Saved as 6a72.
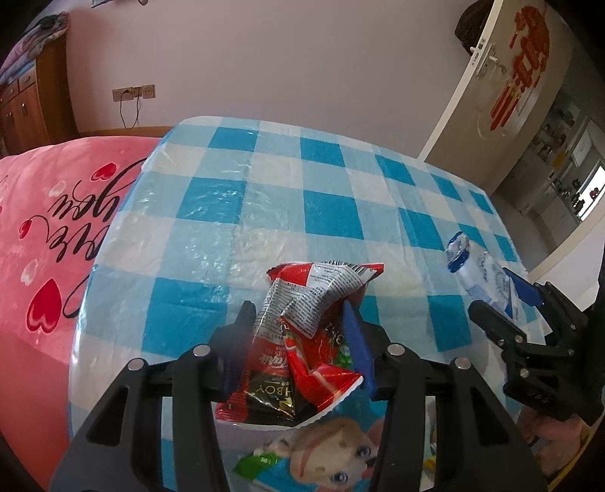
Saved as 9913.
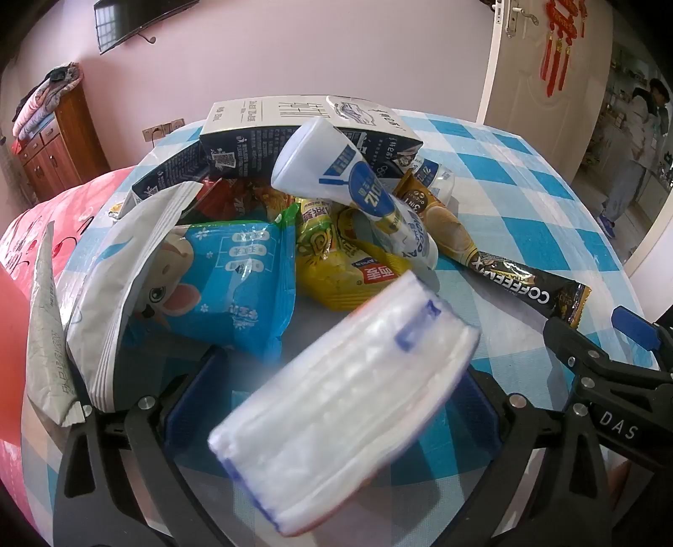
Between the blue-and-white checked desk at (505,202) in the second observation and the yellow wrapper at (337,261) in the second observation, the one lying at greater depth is the blue-and-white checked desk.
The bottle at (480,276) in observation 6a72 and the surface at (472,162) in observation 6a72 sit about 135 cm from each other.
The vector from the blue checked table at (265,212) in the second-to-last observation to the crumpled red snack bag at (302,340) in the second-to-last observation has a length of 13 cm.
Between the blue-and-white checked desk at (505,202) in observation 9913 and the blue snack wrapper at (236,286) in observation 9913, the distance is 23 cm.
